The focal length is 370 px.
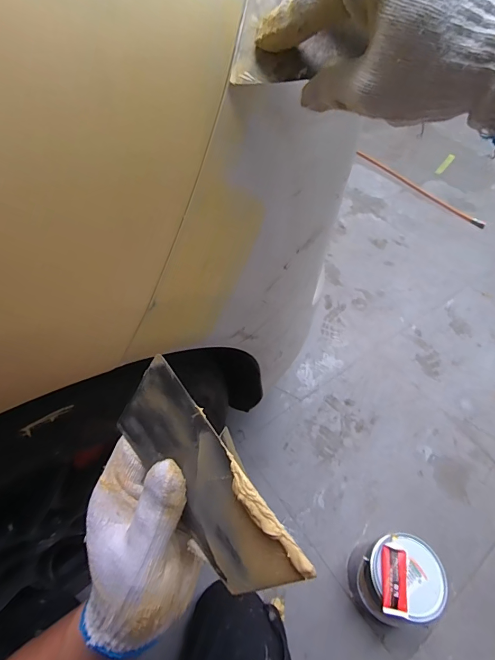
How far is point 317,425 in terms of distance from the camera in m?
1.093

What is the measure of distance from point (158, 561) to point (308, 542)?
0.796m

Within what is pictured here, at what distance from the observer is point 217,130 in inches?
10.20

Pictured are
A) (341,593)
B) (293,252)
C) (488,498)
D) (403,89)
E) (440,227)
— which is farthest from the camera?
(440,227)

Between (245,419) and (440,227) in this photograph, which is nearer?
(245,419)

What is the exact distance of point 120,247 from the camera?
25.6 cm

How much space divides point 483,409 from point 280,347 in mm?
1029

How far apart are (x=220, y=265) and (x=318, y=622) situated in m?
0.871

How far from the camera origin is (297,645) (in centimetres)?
80.3

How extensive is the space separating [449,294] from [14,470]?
5.123ft

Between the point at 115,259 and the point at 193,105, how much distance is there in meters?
0.113

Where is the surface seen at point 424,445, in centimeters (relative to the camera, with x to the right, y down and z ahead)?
(51.1, 33.1, 107.4)

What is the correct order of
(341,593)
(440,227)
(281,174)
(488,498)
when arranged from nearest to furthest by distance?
(281,174), (341,593), (488,498), (440,227)

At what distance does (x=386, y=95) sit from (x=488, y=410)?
1.386 metres

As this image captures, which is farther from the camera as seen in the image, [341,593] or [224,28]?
[341,593]

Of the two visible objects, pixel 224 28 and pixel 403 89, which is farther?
pixel 224 28

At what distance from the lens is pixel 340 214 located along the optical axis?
167.0cm

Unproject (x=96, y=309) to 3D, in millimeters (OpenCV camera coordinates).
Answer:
(-108, -15, 267)

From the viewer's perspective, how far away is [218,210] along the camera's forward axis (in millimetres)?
288

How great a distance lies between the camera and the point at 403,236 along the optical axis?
5.392ft

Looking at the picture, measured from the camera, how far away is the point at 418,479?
102.4 cm

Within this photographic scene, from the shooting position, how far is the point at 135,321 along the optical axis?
11.52 inches

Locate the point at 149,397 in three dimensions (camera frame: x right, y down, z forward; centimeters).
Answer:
(-5.6, 3.9, 21.6)
